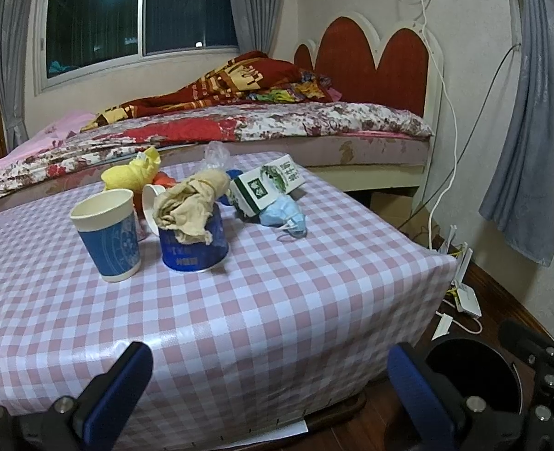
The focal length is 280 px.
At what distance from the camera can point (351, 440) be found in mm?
450

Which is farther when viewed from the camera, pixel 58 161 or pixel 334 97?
pixel 334 97

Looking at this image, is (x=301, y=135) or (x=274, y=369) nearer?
(x=274, y=369)

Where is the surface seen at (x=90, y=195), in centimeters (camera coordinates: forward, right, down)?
(51.7, -40.3, -8.0)

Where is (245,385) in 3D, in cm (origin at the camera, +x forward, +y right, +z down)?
(23.9, -3.0, 15.3)

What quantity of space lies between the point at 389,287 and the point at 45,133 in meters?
1.923

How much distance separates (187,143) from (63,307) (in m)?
0.567

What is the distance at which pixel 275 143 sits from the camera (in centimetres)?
78.3

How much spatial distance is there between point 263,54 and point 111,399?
2036 mm

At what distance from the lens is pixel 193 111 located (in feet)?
3.628

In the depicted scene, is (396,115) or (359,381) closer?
(359,381)

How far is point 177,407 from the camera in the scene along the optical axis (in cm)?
21.8

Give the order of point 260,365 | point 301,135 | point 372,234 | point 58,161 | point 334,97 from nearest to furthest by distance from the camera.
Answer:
1. point 260,365
2. point 372,234
3. point 58,161
4. point 301,135
5. point 334,97

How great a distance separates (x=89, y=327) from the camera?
0.668ft

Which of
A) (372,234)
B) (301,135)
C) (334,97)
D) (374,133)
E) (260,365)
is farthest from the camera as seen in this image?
(334,97)

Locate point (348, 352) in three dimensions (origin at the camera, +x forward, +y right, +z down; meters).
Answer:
(0.293, 0.083, 0.144)

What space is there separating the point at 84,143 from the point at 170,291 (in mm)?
660

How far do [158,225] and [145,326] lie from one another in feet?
0.310

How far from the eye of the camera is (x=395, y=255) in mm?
298

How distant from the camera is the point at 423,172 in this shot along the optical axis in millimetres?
1071

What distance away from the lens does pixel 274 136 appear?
2.532 feet

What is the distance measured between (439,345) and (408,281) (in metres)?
0.247

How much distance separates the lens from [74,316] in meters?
0.214
